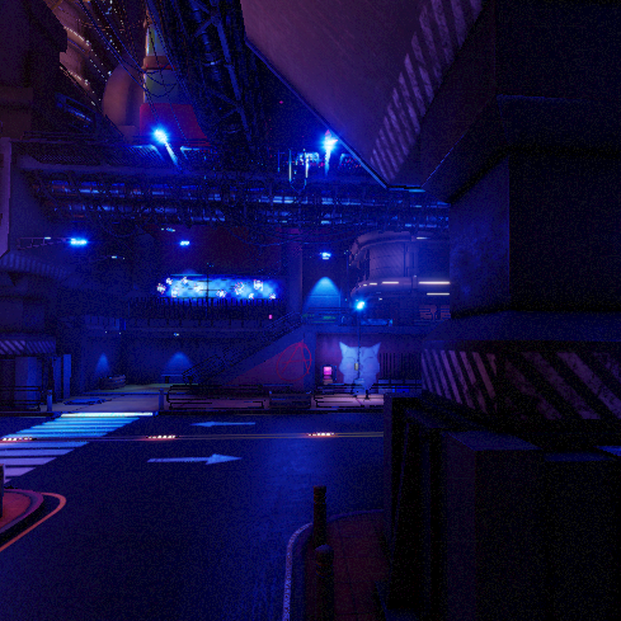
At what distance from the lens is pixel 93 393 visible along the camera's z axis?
27.5 m

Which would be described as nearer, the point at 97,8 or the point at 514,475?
the point at 514,475

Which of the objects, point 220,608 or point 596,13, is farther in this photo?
point 220,608

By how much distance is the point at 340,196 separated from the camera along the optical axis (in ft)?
74.6

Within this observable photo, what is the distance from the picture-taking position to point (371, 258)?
36.7 metres

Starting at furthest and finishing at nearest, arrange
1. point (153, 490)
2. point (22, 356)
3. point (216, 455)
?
point (22, 356) → point (216, 455) → point (153, 490)

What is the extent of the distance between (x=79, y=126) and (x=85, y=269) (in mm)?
11779

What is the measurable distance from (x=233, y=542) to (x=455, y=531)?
17.4ft

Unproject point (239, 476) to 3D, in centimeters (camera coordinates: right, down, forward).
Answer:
(-195, 470, 1141)

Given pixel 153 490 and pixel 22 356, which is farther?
pixel 22 356

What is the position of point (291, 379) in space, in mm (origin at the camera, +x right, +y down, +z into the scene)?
(-1181, 4702, 27531)

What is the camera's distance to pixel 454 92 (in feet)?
18.1

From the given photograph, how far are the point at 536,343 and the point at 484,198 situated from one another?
2.25 m

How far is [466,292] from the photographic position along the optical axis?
5.90m

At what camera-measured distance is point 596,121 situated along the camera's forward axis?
448 cm

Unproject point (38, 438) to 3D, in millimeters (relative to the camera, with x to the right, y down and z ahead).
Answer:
(-10402, 4992, 16270)

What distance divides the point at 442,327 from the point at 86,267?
93.6ft

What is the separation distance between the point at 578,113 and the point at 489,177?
1134 mm

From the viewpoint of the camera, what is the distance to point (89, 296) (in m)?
29.3

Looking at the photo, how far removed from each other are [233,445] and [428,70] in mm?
13089

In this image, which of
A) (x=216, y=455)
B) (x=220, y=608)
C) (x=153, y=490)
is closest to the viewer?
(x=220, y=608)

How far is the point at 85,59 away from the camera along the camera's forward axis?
50.3 meters

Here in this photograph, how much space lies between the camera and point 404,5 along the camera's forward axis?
555 cm
